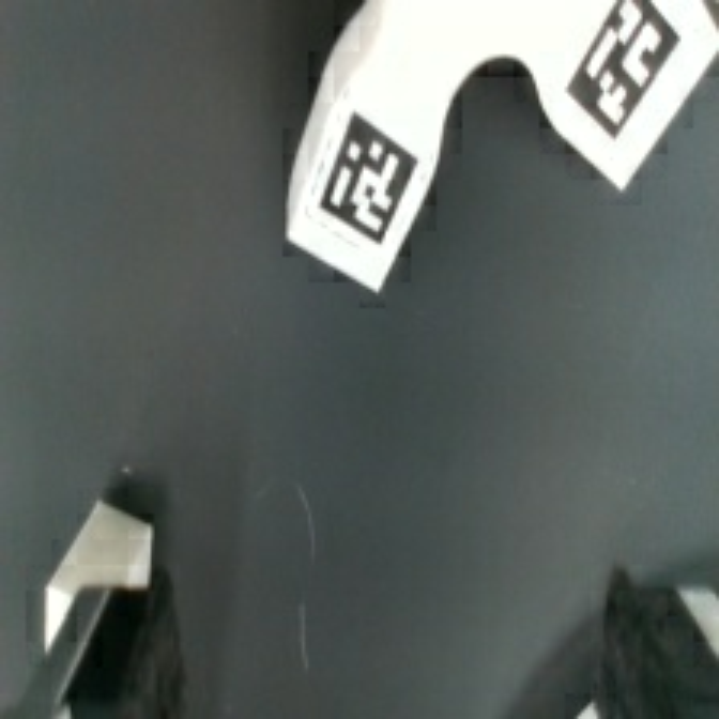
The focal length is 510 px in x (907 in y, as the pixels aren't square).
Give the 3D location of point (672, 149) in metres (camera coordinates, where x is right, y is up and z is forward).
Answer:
(0.089, 0.033, 0.148)

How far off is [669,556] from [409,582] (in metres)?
0.09

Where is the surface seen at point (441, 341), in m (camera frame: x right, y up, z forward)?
(0.025, 0.002, 0.165)

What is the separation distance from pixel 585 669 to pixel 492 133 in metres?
0.12

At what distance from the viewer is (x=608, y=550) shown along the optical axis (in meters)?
0.18

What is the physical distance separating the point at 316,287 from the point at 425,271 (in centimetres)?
3.5

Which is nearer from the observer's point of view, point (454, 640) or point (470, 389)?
point (470, 389)

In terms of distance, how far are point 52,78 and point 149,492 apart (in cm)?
8.3

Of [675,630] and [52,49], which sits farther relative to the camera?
[52,49]

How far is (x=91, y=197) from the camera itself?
0.16 m

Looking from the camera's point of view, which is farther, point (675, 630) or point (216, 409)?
point (216, 409)

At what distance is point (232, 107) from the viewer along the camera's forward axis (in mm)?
154

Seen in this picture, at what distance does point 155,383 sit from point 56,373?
0.116ft

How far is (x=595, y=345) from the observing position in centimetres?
16.1

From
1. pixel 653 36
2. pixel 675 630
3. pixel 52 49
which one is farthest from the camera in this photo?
pixel 52 49

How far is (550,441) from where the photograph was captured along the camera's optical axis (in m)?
0.17

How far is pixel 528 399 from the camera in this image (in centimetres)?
16.7

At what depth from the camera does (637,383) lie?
0.534ft

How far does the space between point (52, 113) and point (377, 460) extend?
121 millimetres

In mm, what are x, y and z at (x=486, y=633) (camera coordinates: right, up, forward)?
(45, -58, 187)

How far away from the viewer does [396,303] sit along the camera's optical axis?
0.16 metres

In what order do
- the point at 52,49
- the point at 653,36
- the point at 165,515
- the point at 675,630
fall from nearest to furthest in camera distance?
the point at 675,630 → the point at 653,36 → the point at 52,49 → the point at 165,515

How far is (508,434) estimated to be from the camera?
0.17 metres
